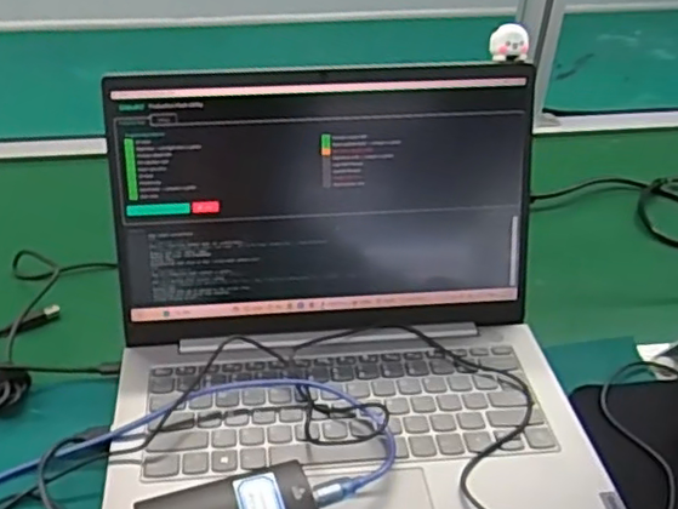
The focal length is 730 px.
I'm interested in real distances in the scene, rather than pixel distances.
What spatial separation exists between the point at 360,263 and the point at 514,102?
173 mm

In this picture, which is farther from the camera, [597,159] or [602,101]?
[602,101]

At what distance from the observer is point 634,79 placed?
112.6 centimetres

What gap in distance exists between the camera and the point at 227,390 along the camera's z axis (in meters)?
0.534

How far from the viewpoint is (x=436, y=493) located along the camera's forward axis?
471 millimetres

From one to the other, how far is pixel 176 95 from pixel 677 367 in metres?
0.442

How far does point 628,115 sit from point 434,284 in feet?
1.788

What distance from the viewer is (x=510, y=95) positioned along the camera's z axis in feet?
1.917

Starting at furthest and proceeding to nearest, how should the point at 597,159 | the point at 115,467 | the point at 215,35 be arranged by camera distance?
1. the point at 215,35
2. the point at 597,159
3. the point at 115,467

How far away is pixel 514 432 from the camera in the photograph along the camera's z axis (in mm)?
515

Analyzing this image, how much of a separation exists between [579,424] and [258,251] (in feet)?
0.876

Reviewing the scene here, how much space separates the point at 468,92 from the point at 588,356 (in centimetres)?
22.7

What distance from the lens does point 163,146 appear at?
0.546 m

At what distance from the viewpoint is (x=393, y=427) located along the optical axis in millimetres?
516

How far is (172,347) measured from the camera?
22.51 inches

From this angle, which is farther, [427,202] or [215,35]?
[215,35]

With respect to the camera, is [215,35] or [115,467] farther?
[215,35]

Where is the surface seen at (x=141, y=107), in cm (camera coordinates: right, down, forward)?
(-14.6, -10.9, 53.9)

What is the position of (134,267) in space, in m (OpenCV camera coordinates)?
(-0.158, 0.010, 0.560)

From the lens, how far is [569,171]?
87.9cm

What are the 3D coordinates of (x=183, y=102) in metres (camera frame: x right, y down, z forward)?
(-0.115, -0.113, 0.543)

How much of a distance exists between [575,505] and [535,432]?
6.1 cm

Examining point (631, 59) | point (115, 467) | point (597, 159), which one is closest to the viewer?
point (115, 467)
